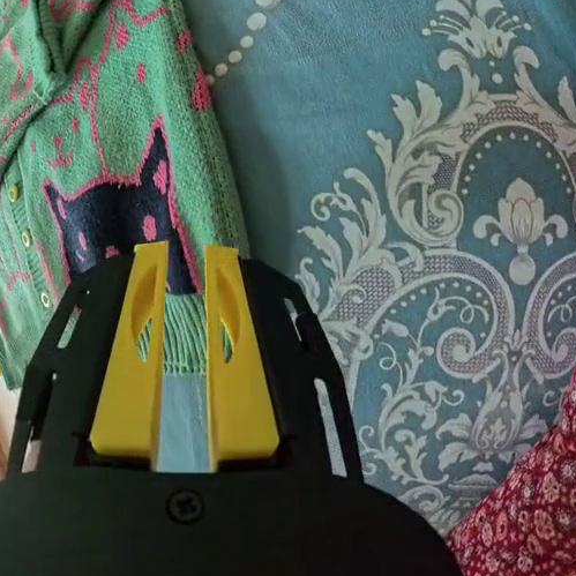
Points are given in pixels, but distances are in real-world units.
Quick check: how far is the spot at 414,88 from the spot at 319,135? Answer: 7.7 centimetres
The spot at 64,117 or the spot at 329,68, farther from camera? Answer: the spot at 64,117
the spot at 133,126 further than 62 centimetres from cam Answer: no
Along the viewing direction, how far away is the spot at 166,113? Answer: 22.7 centimetres
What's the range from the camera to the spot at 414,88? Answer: 19.0 centimetres
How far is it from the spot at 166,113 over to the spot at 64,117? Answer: 17.1 centimetres
